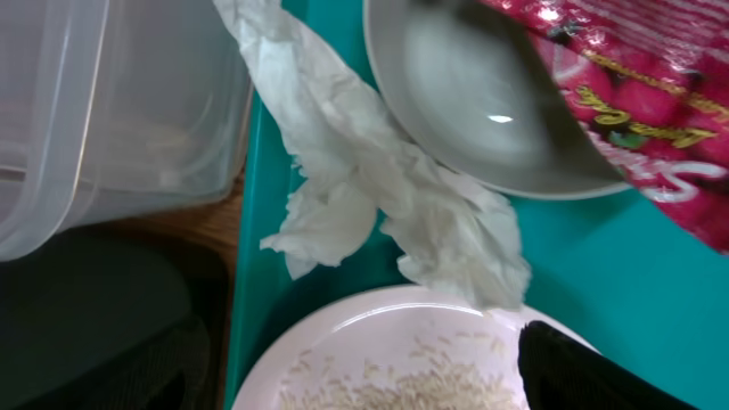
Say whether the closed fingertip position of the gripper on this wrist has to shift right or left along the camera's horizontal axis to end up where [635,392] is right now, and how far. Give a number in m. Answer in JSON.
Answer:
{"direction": "right", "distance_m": 0.045}

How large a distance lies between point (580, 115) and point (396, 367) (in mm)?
128

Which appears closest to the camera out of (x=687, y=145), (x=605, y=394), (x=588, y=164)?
(x=605, y=394)

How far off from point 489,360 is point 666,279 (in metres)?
0.083

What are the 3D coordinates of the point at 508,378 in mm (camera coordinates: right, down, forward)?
(64, 77, 164)

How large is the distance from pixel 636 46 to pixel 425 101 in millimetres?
76

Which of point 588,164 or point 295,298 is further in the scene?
point 295,298

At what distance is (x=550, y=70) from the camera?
0.415 ft

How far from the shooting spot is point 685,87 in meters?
0.107

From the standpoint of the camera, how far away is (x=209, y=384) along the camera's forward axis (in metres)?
0.178

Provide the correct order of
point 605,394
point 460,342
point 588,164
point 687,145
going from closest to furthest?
point 605,394 < point 687,145 < point 588,164 < point 460,342

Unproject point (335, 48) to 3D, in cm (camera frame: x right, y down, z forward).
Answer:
(-1.4, -7.4, 17.2)

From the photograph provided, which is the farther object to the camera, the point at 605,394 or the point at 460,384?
the point at 460,384

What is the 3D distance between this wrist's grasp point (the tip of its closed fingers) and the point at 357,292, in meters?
0.082

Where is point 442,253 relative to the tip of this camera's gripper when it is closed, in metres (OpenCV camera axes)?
(0.030, -0.016, 0.043)

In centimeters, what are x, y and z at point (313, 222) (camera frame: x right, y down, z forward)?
(-1.9, 0.6, 14.0)

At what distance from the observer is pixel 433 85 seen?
16.4cm

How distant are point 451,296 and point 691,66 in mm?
112

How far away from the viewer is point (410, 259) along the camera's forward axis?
14.4 cm

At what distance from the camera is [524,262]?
134 millimetres

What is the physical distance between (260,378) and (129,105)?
15.0cm

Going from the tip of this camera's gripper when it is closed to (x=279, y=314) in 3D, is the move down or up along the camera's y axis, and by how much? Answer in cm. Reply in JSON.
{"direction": "down", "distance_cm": 2.0}

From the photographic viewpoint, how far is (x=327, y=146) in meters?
0.125

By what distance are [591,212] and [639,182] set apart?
54mm

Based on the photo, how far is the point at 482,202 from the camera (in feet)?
0.409

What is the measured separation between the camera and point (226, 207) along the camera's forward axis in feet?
0.604

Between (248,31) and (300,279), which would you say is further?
(300,279)
